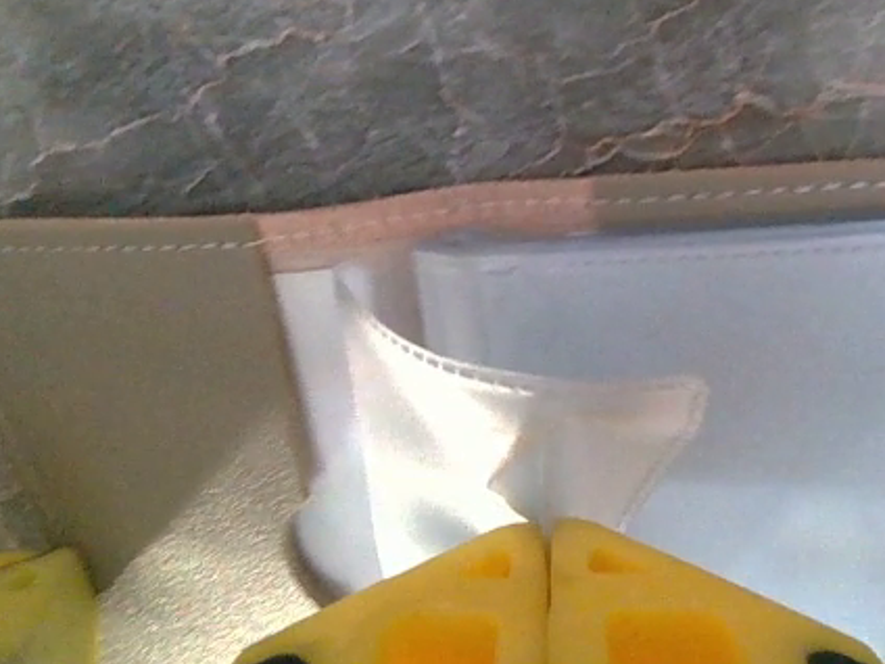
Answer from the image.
How far must you still advance to be level with the sleeve @ (504, 418)?
2.4cm.
Gripper needs to face the sleeve @ (504, 418). What's the shift across and up/down?
Left: 0.7cm and up: 0.2cm.
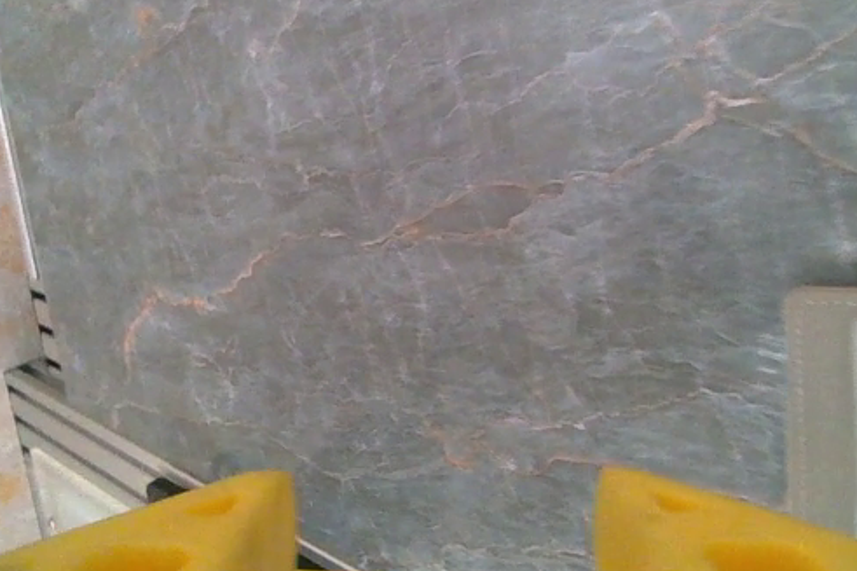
How far must you still advance to be level with the card holder @ (815, 407)?
8.3cm.
